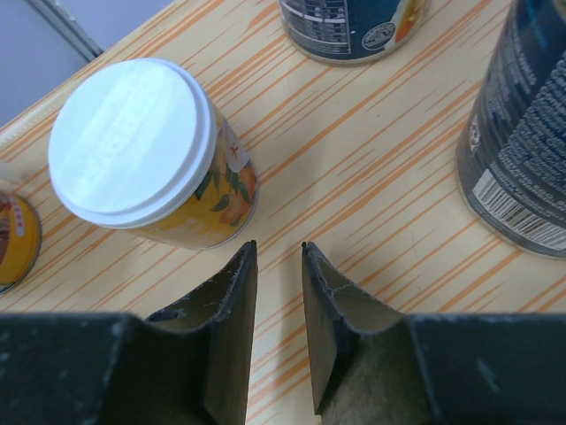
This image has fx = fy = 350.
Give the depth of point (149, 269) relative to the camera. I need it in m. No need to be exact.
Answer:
0.19m
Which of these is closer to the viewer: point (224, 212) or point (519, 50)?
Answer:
Point (519, 50)
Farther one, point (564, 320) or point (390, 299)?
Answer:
Point (390, 299)
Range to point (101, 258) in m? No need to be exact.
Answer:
0.19m
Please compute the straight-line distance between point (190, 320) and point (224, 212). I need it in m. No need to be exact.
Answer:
0.08m
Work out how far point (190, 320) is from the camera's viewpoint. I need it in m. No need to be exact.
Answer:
0.07m
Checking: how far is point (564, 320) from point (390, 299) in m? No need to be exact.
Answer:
0.13m
